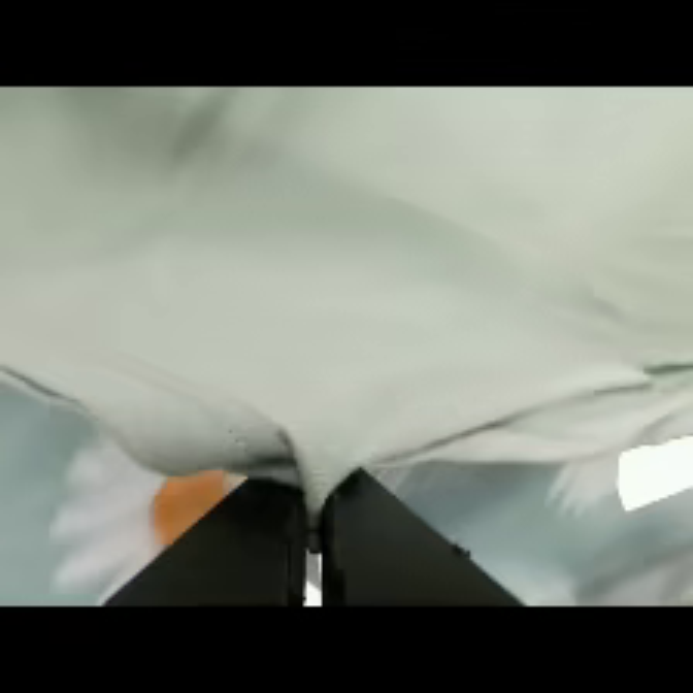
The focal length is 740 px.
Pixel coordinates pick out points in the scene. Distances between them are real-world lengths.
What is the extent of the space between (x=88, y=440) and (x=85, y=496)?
0.076 ft

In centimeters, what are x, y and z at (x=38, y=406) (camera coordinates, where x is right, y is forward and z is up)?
(-10.5, 27.4, -1.8)

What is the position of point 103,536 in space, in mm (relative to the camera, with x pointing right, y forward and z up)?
(-89, 300, -72)

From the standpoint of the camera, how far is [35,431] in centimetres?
27.5

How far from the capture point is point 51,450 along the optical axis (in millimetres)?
280

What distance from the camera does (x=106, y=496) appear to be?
0.974 feet

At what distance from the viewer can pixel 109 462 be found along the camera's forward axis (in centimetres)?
29.4

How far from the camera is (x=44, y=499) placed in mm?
283

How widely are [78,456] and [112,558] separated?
0.159 feet

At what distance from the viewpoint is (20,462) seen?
275 mm

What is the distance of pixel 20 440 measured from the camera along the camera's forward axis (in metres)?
0.273

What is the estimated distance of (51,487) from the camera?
0.930 feet

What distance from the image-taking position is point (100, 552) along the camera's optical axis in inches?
11.84

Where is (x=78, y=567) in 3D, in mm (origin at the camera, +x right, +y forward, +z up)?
(-97, 297, -84)
